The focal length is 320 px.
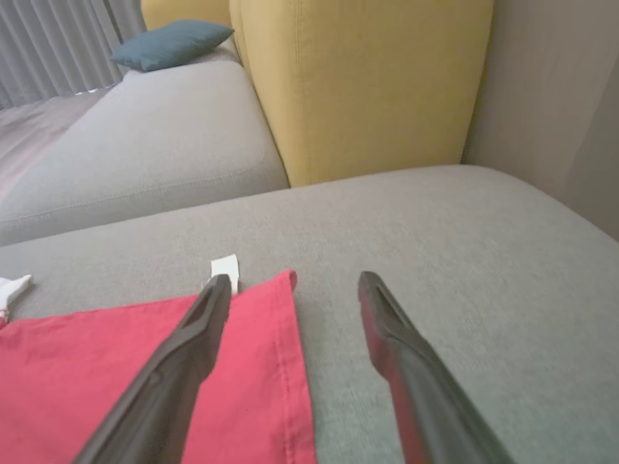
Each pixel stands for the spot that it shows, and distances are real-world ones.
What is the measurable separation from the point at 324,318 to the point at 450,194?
23.9 cm

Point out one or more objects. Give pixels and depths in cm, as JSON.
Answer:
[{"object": "jersey", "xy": [89, 367], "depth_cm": 21.5}]

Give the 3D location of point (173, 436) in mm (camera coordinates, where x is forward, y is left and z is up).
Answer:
(62, 29, -43)

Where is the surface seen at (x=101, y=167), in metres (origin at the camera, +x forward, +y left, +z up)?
(0.588, 0.397, 0.123)

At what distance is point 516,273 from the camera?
0.276 meters

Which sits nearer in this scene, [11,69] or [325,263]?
[325,263]

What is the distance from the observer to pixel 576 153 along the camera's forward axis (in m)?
0.414

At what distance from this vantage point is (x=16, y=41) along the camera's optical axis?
277.2cm

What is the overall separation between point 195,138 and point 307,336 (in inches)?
21.70

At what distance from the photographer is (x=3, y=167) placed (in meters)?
1.684

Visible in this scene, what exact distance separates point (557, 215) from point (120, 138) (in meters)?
0.773

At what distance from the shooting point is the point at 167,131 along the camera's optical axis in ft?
2.240

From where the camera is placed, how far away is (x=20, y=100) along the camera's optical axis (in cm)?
302.7

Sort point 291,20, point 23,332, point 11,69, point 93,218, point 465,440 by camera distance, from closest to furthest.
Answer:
point 465,440 → point 23,332 → point 291,20 → point 93,218 → point 11,69

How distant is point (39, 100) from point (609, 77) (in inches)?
167.03

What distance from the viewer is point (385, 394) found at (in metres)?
0.198

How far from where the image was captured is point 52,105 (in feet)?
9.223

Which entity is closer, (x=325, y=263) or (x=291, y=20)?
(x=325, y=263)
